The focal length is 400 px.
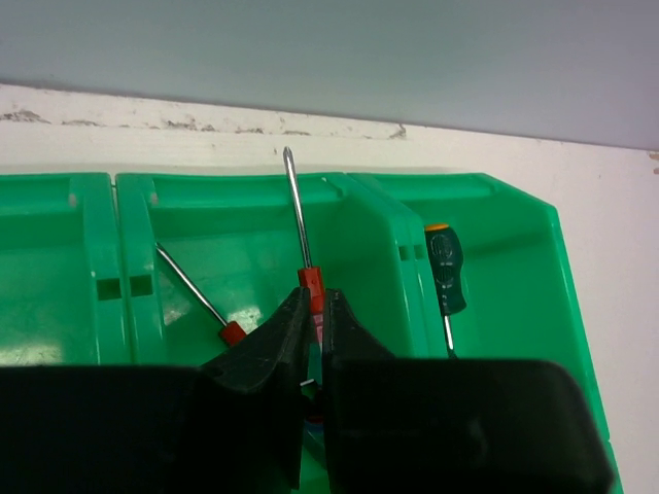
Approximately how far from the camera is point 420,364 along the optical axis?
0.112 ft

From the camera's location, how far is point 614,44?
252mm

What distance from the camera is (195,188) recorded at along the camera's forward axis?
18.2 cm

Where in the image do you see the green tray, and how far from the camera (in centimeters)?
(515, 237), 26.0 centimeters

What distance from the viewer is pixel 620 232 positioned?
0.419 m

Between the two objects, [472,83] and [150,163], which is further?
[472,83]

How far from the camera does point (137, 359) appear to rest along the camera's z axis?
0.414 ft

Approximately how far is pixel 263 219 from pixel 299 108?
0.092m

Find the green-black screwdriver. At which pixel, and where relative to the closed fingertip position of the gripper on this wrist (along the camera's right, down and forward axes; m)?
(444,270), offset (0.078, -0.005, 0.110)

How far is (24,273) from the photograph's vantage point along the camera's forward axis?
0.574ft

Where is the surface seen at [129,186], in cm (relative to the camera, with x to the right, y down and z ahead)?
(-8.4, -2.7, 16.5)

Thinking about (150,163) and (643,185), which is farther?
(643,185)

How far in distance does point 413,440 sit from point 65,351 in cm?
19.5

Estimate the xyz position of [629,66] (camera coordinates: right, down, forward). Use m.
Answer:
(0.210, -0.131, 0.280)

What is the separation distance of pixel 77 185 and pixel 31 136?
6.0cm

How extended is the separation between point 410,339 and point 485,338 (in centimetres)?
12.5

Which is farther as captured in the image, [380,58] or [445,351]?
[380,58]

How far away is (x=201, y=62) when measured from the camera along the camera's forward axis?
205 millimetres

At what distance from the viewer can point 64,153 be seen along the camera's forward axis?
195mm

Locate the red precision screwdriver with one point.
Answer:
[311, 287]
